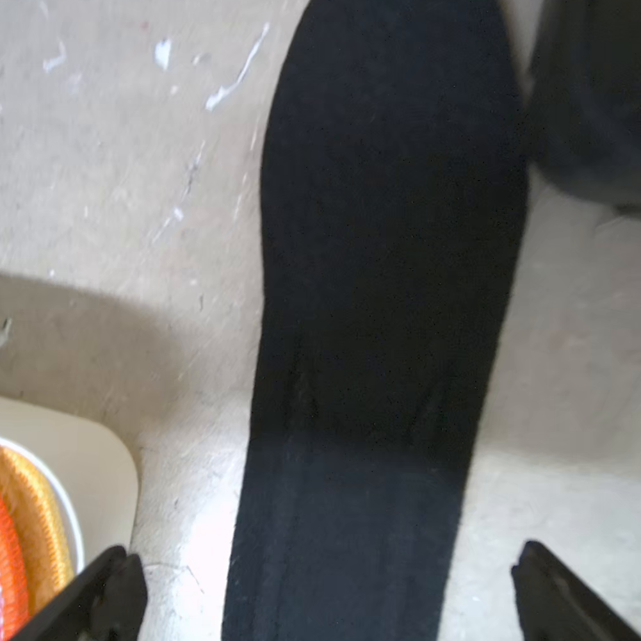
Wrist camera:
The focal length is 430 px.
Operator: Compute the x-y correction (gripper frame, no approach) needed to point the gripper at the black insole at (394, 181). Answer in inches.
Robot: Shift 0.8 in right and 2.6 in up.
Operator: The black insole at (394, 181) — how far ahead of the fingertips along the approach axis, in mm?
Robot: 71 mm forward.
